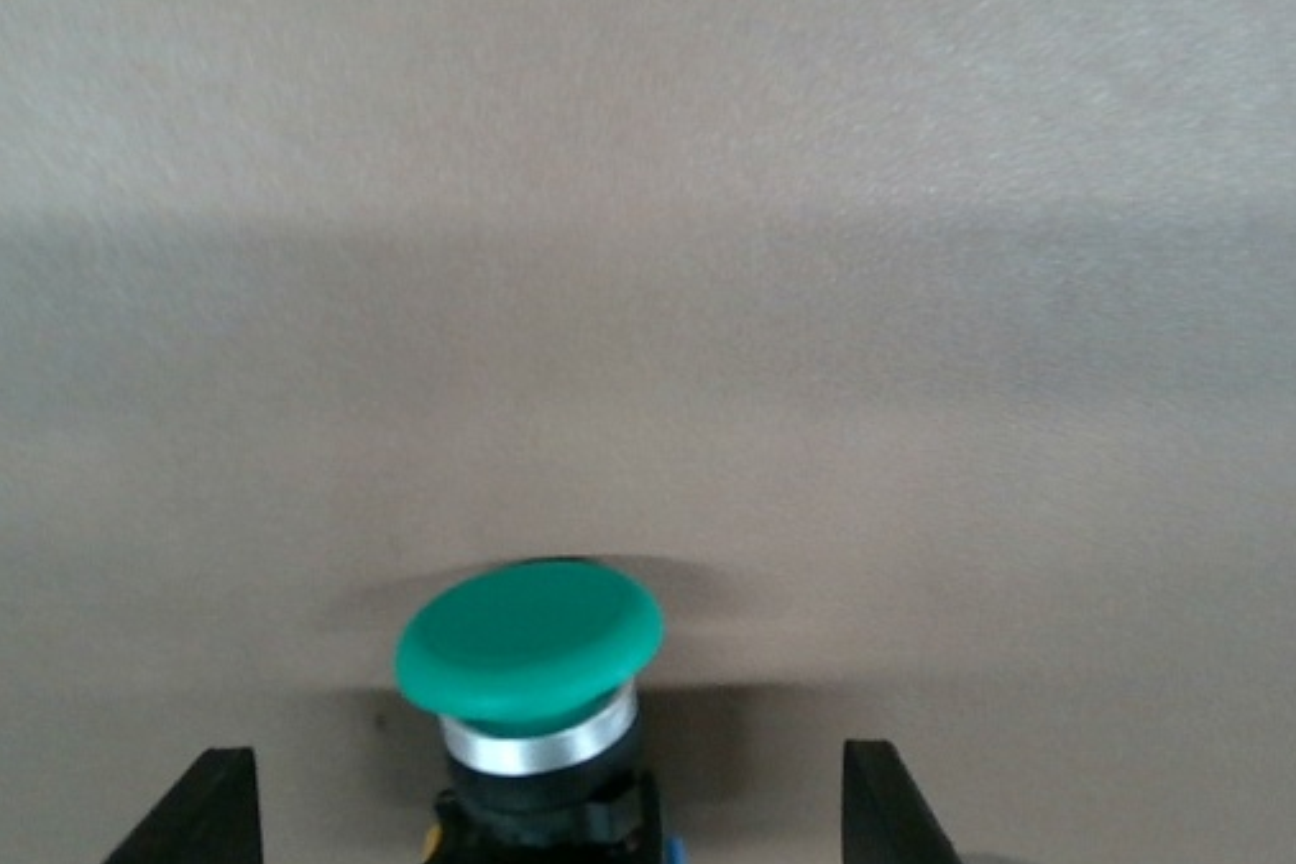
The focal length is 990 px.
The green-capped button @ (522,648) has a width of 3.7 cm.
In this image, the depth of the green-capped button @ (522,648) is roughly 13.7 cm.
